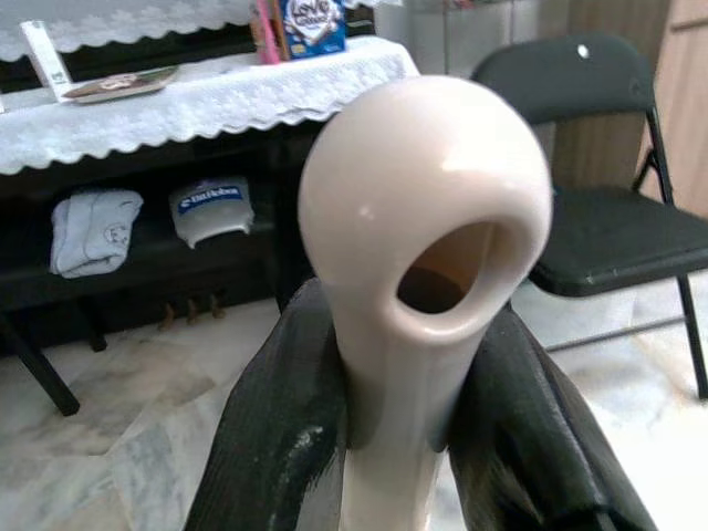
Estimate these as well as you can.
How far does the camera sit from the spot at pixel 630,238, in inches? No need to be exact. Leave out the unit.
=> 34
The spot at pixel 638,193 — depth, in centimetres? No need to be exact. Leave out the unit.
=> 99
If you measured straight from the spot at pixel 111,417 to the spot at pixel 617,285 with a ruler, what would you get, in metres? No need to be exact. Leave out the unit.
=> 1.19
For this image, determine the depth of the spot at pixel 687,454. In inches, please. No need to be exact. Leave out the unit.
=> 35
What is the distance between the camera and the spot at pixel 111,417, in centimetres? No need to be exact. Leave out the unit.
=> 114
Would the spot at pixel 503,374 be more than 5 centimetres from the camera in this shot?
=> yes
